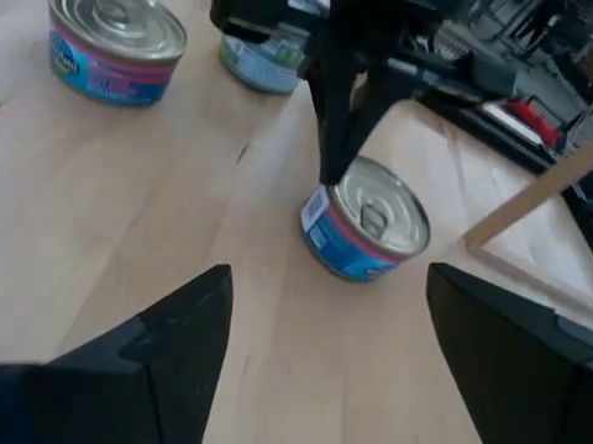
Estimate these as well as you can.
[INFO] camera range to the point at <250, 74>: 35.3 cm.
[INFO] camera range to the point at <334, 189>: 25.6 cm.
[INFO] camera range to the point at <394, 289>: 29.6 cm.
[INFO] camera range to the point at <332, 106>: 23.8 cm.
